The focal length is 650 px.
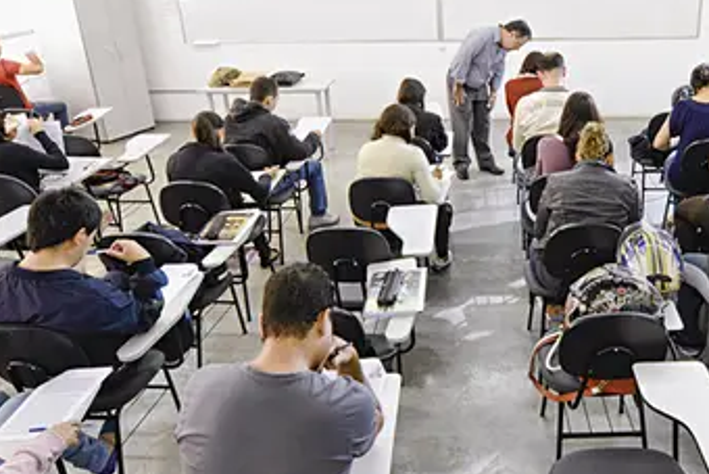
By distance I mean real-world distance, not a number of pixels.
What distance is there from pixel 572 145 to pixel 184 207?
8.13ft

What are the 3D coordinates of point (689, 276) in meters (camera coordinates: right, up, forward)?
(1.73, -0.21, 3.12)

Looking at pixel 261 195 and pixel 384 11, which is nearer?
pixel 261 195

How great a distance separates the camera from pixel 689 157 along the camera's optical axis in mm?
4072

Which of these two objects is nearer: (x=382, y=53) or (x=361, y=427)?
(x=361, y=427)

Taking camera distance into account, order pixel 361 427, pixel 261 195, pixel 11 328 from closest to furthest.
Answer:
pixel 361 427 → pixel 11 328 → pixel 261 195

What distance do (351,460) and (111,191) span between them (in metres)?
4.16

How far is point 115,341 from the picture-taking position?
9.36 feet

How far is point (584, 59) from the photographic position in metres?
7.93

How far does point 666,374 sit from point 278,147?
11.2ft

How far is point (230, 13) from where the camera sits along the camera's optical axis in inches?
342

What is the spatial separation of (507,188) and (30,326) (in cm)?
436

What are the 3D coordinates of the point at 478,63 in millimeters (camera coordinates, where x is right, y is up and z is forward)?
(1187, 1637, 5978)

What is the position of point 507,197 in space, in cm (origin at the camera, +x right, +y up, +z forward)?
(144, 37, 590)

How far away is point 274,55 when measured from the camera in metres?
8.77

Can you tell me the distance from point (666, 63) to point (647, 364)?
669 centimetres

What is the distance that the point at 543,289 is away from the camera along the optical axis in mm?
3442

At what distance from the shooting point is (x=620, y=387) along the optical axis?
2625 mm

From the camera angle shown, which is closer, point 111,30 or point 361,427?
point 361,427

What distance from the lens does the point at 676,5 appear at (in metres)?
7.45

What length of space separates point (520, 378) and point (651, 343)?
1.27 meters

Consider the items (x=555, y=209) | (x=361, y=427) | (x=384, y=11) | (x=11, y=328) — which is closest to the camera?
(x=361, y=427)

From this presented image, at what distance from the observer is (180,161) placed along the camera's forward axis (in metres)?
4.45
